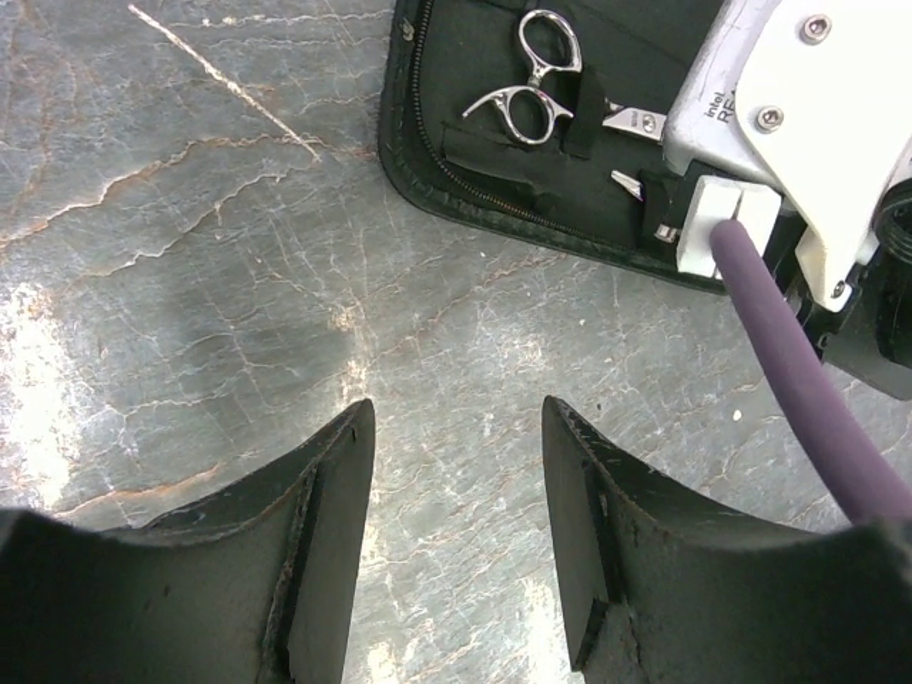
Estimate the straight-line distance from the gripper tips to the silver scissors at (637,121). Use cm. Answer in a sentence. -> It measures 18.2 cm.
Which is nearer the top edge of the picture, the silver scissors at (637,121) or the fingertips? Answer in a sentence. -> The silver scissors at (637,121) is nearer the top of the picture than the fingertips.
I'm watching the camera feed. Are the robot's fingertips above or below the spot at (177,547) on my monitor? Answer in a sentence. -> The robot's fingertips appear above the spot at (177,547) in the picture.
